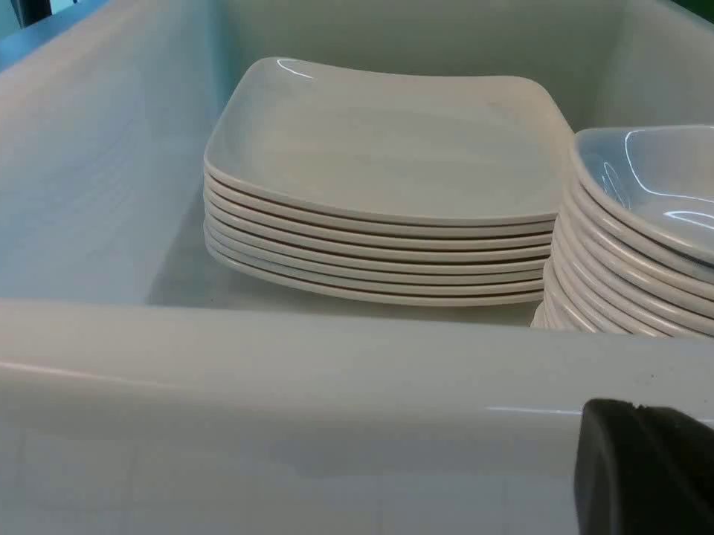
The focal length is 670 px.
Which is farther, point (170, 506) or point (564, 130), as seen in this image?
point (564, 130)

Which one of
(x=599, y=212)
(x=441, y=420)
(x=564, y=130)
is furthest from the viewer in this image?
(x=564, y=130)

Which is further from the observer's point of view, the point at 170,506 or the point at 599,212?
the point at 599,212

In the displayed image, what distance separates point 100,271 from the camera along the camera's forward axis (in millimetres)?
327

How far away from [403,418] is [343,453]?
0.051 feet

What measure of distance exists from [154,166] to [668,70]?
0.362 metres

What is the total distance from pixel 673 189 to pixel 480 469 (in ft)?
0.753

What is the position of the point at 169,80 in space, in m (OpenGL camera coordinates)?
(-0.118, 0.119, -0.434)

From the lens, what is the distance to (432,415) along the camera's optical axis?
0.419 ft

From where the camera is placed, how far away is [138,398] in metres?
0.135

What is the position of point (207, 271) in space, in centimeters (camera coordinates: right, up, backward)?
(-9.2, -0.3, -41.6)

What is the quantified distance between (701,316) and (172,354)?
0.181 meters

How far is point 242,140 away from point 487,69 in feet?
0.791

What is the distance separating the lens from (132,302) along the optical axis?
1.215 ft

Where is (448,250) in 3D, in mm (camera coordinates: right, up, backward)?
(49, 9, -353)

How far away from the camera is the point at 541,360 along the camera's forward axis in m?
0.138

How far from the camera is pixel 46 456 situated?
0.152 m

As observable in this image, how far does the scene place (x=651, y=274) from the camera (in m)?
0.235

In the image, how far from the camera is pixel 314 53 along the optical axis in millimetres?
569

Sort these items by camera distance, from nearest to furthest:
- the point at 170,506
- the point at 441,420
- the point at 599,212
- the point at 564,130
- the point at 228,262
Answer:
the point at 441,420, the point at 170,506, the point at 599,212, the point at 228,262, the point at 564,130

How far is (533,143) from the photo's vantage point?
47.7 centimetres

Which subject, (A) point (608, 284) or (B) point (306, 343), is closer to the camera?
(B) point (306, 343)

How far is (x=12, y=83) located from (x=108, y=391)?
191 mm
